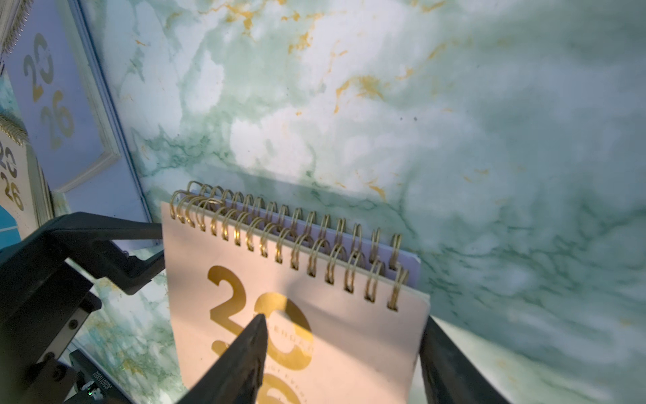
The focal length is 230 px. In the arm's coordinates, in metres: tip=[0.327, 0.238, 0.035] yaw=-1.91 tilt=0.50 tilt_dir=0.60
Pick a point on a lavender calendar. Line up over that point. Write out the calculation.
Lavender calendar: at (409, 260)
Spot straight below the gripper: (336, 326)
Gap right in the picture ~ 0.026 m
Gap up in the picture ~ 0.024 m
Picture right, in the arm's axes = (cos(yaw), sin(yaw)) = (cos(-1.91), sin(-1.91)) = (-0.333, -0.943)
Picture up, in the arm's axes = (-sin(yaw), cos(yaw)) = (0.943, -0.333)
Move = gap right * picture right + gap up * picture up = 0.026 * (-0.333, -0.943) + 0.024 * (0.943, -0.333) = (0.014, -0.033) m
New position = tip + move = (0.327, 0.238) + (0.014, -0.033) = (0.341, 0.205) m
Length of the move = sqrt(0.014**2 + (-0.033)**2) = 0.036 m
Lined up before the move (within 0.02 m)? 0.036 >= 0.02, so no
